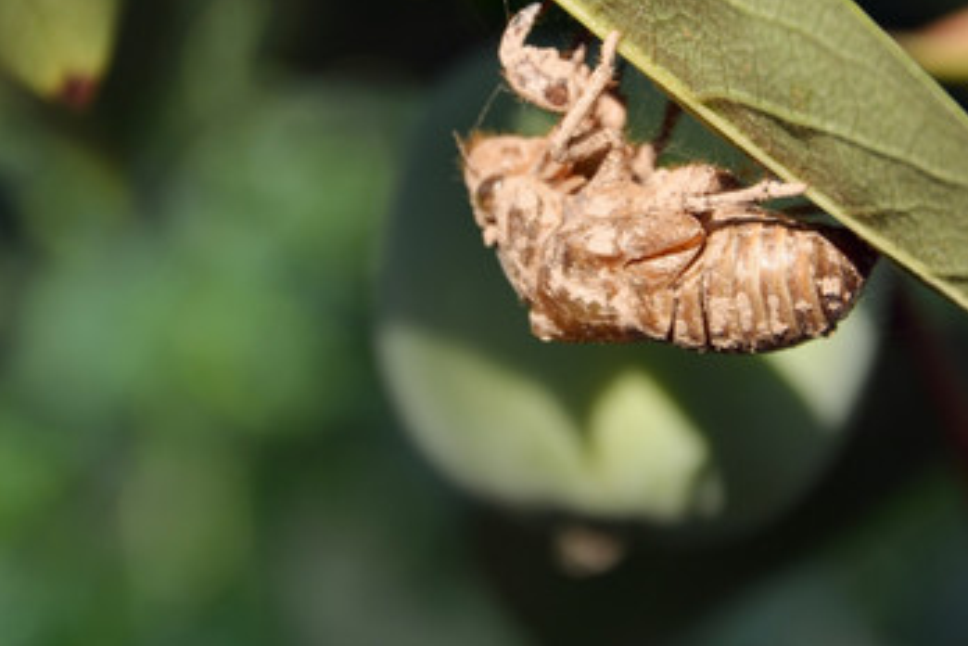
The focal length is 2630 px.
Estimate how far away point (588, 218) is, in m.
0.163
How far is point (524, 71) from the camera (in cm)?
15.9
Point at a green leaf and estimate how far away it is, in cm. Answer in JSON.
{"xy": [769, 71], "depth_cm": 13.2}
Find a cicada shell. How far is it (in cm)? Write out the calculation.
Location: (646, 229)
Edge pixels: (474, 137), (833, 327)
Span in the image = sqrt((833 - 474)**2 + (327 - 137)**2) = 406 px
Real span ~ 2.5 cm
Depth = focal length * real span / span in the image = 2630 * 2.5 / 406 = 16.2 cm
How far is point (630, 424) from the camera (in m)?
0.178
